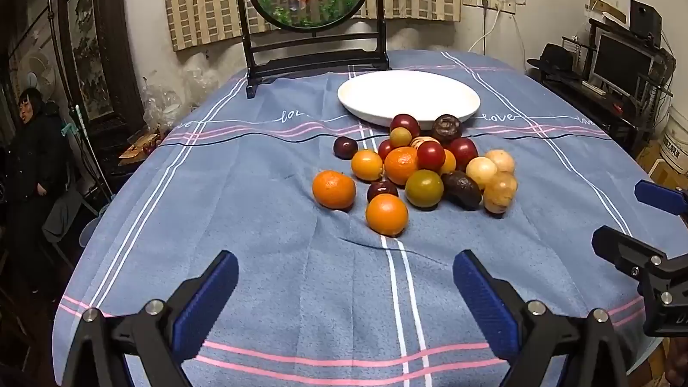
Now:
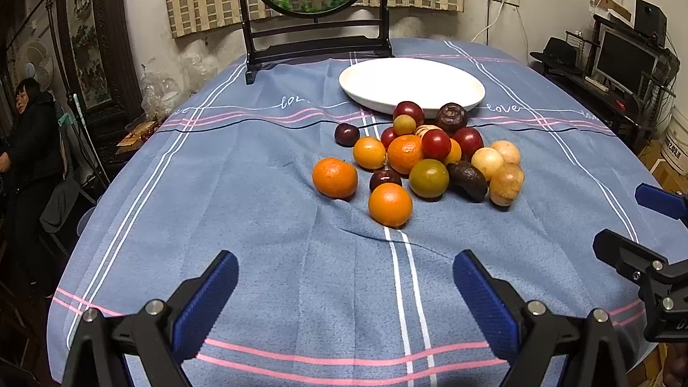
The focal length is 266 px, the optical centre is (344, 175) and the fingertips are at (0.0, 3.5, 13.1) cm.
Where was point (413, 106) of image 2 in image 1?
[408, 119]
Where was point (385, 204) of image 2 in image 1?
[382, 213]
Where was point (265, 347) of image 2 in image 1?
[268, 351]
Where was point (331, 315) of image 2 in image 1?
[330, 319]
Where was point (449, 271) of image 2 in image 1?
[445, 276]
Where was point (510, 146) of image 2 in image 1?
[504, 155]
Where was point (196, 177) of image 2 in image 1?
[200, 189]
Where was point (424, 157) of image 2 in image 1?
[419, 168]
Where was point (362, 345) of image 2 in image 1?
[360, 348]
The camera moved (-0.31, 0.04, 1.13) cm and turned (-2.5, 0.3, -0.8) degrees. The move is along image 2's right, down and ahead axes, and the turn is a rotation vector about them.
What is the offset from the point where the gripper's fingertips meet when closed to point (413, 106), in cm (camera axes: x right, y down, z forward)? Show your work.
In image 1: (408, 119)
Lens distortion: small
Without the rotation = (408, 119) rotated by (2.5, -0.3, 0.8) degrees = (408, 108)
Parallax in x = 408 − 413 = -5 px, too small to triangulate
Depth ≈ 31.2 cm
Right of the camera ≈ 8.4 cm
Down from the camera ≈ -8.5 cm
From the fingertips = (right, down, depth) − fingertips = (8.4, -8.5, 31.2) − (0.0, 3.5, 13.1) = (8.4, -12.0, 18.1) cm
Between the fingers? no
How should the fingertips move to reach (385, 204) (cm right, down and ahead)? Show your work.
In image 1: (382, 213)
Lens distortion: small
Without the rotation = (382, 213) rotated by (2.5, -0.3, 0.8) degrees = (380, 202)
Parallax in x = 380 − 385 = -5 px, too small to triangulate
Depth ≈ 22.0 cm
Right of the camera = (x − centre x) × depth / focal length = (385 − 344) × 22.0 / 266 = 3.4 cm
Down from the camera = (y − centre y) × depth / focal length = (204 − 175) × 22.0 / 266 = 2.4 cm
From the fingertips = (right, down, depth) − fingertips = (3.4, 2.4, 22.0) − (0.0, 3.5, 13.1) = (3.4, -1.1, 8.9) cm
Between the fingers? no
